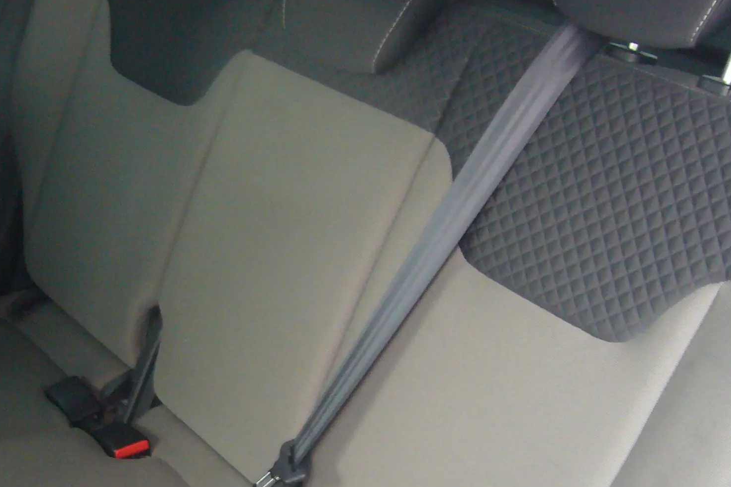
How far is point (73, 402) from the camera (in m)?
1.43
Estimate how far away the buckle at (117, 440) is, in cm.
139.8
